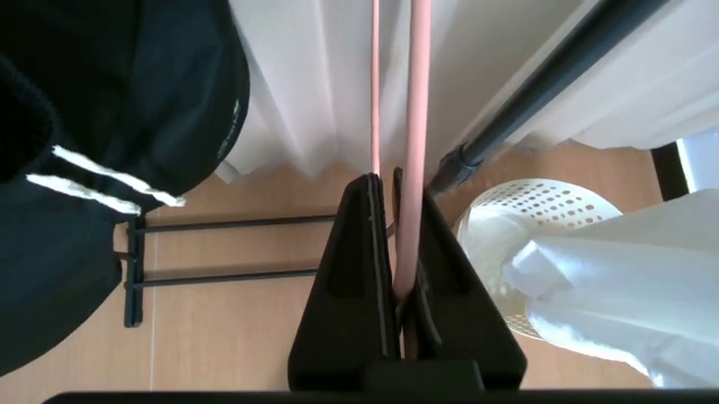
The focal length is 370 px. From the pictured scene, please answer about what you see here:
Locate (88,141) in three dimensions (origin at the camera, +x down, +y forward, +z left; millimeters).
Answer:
(-47, 287, 209)

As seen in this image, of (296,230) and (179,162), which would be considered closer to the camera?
(179,162)

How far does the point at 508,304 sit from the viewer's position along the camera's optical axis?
1087 mm

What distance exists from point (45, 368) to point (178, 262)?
1.487ft

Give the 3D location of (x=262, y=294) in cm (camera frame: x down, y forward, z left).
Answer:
(28.7, 113.8, 28.5)

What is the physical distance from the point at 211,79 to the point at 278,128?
491 millimetres

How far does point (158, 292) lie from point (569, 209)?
1228mm

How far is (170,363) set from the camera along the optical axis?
1073 mm

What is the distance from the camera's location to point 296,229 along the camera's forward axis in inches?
46.78

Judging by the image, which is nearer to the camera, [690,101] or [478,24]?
[478,24]

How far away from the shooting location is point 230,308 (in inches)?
44.26

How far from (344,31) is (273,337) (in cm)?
88.0

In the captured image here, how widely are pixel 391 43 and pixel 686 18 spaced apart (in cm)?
46.5

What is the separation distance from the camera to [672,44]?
640mm

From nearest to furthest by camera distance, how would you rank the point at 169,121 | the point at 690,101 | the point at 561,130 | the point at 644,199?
the point at 169,121
the point at 690,101
the point at 561,130
the point at 644,199

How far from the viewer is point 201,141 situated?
412 mm

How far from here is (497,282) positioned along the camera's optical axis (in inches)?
44.59

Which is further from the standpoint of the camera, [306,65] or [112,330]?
[112,330]

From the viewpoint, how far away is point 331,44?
663mm

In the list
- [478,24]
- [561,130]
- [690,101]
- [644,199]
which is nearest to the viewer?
[478,24]

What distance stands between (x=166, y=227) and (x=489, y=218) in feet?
3.394

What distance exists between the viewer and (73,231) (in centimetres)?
32.9

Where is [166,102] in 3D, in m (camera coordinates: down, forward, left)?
(-0.095, 0.352, 0.180)
